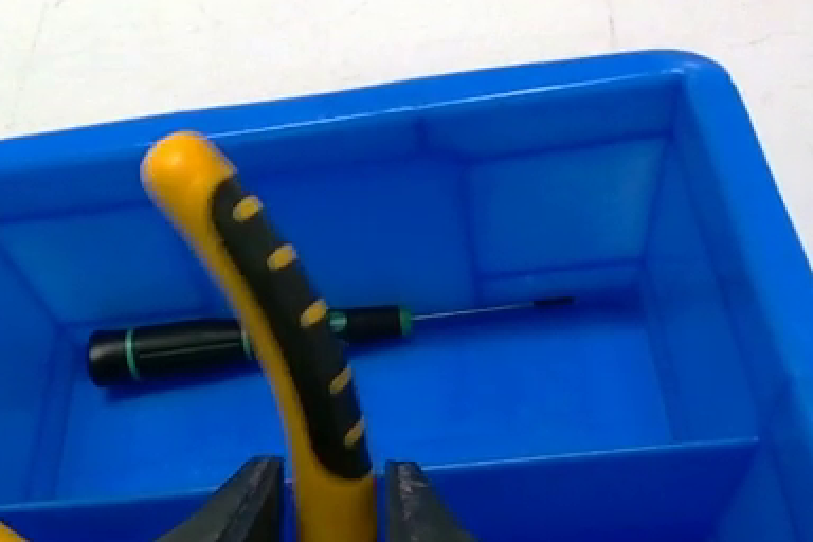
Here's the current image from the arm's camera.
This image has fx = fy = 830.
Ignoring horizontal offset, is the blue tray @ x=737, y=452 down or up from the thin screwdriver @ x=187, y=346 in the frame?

down

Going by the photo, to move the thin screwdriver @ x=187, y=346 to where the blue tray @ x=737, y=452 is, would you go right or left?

right

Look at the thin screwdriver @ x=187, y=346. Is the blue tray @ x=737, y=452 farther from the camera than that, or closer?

closer

